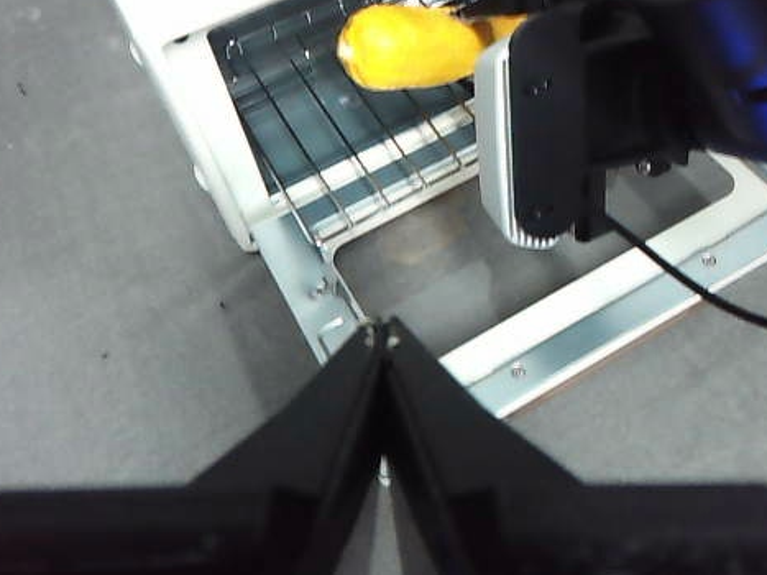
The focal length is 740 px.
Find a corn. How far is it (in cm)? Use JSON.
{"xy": [411, 46], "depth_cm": 31.3}
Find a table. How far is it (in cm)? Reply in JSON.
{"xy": [43, 209], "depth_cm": 50.4}
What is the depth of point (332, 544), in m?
0.080
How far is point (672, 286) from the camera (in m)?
0.384
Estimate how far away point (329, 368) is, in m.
0.108
